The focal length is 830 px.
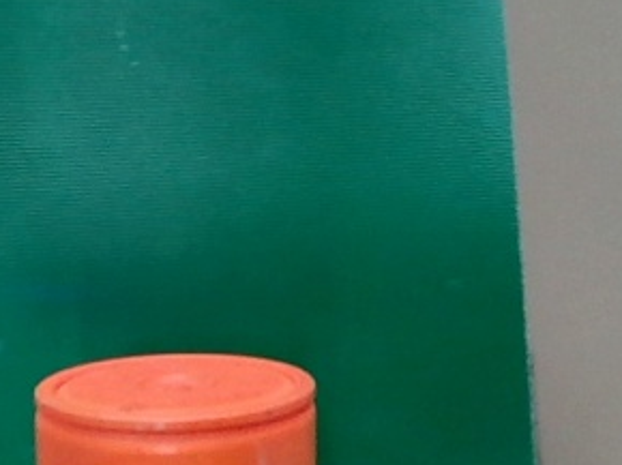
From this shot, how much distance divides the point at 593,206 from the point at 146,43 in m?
0.173

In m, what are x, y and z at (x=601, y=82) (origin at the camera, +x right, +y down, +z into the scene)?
(0.101, -0.053, 0.300)

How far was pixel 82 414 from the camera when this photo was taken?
0.366 ft

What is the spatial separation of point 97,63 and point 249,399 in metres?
0.110

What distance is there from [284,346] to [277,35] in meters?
0.077

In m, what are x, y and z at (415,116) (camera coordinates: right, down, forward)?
(0.026, -0.029, 0.211)

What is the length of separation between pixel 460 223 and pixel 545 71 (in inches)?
4.30

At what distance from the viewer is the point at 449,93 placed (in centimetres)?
21.3

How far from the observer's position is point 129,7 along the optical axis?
0.200m

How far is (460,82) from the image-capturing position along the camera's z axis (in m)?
0.214

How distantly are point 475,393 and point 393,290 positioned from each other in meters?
0.033

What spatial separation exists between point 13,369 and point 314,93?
0.099 metres

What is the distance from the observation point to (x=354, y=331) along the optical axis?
207 mm

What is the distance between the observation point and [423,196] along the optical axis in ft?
0.693

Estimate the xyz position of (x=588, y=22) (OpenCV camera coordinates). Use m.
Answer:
(0.097, -0.074, 0.300)

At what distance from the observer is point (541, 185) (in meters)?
0.294

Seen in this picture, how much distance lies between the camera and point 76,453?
11.2 cm

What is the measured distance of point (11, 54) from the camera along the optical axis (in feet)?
0.638
